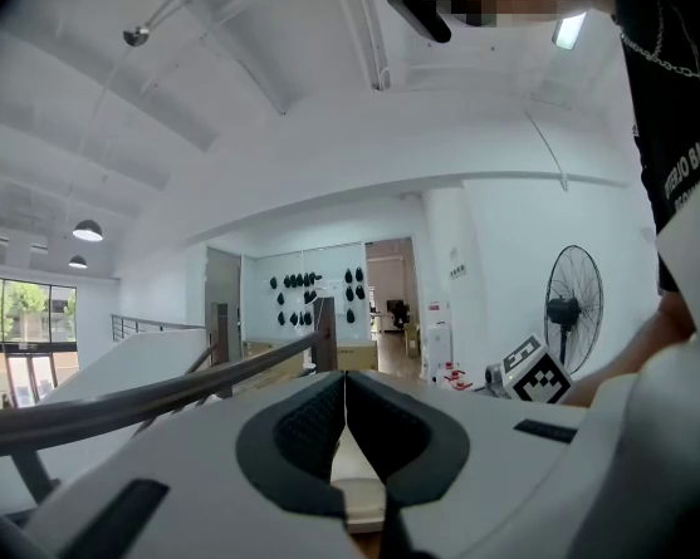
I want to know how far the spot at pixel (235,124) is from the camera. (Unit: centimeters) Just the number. 191.8
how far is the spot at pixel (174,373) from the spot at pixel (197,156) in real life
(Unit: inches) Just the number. 122.3
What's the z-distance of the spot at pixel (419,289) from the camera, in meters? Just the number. 3.053
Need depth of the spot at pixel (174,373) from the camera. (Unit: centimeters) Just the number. 131.9
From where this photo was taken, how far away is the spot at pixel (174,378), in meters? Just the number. 0.376
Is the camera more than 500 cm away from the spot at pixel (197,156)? No.
